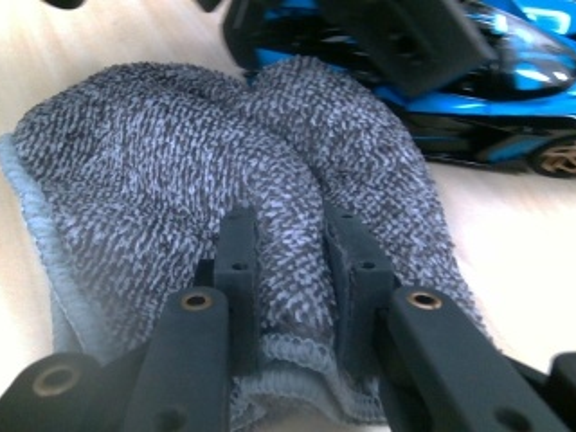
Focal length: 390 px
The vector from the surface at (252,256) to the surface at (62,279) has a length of 3.9 cm.
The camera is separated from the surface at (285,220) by 8.2 cm.
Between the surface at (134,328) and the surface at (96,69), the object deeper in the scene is the surface at (96,69).
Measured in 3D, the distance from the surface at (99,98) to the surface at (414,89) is 7.9 cm.
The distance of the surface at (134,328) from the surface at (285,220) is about 3.7 cm.
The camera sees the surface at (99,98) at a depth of 9.0 cm.
